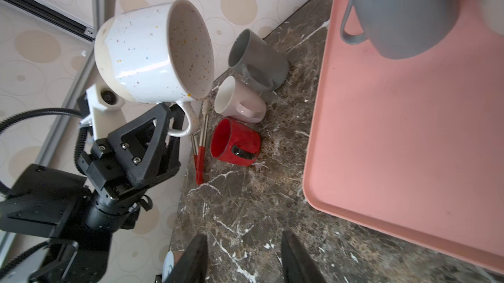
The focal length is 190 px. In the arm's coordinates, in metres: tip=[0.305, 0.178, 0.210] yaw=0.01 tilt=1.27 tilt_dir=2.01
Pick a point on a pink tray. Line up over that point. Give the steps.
Pink tray: at (411, 169)
Going straight down, the gripper lands at: (398, 253)
Error right in the picture ≈ 0.042 m
Error up in the picture ≈ 0.071 m
Picture right, in the arm's axes = (cos(yaw), sin(yaw)) = (cos(0.01), sin(0.01)) = (1.000, 0.010)
Picture up, in the arm's axes = (-sin(yaw), cos(yaw)) = (-0.010, 1.000)
Move = error right × picture right + error up × picture up = 0.042 × (1.000, 0.010) + 0.071 × (-0.010, 1.000) = (0.041, 0.071) m
Goal = tip + move = (0.305, 0.178) + (0.041, 0.071) = (0.346, 0.249) m
Length of the move = √(0.041² + 0.071²) = 0.082 m
Lined up to begin with (within 0.02 m)? 0.082 ≥ 0.02, so no
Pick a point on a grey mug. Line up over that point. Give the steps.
Grey mug: at (255, 60)
Going straight down, the gripper lands at: (398, 253)
Error right in the picture ≈ -0.091 m
Error up in the picture ≈ 0.310 m
Picture right, in the arm's axes = (cos(yaw), sin(yaw)) = (cos(0.01), sin(0.01)) = (1.000, 0.010)
Picture up, in the arm's axes = (-sin(yaw), cos(yaw)) = (-0.010, 1.000)
Move = error right × picture right + error up × picture up = -0.091 × (1.000, 0.010) + 0.310 × (-0.010, 1.000) = (-0.094, 0.309) m
Goal = tip + move = (0.305, 0.178) + (-0.094, 0.309) = (0.211, 0.487) m
Length of the move = √((-0.094)² + 0.309²) = 0.323 m
Lined up to begin with (within 0.02 m)? 0.323 ≥ 0.02, so no
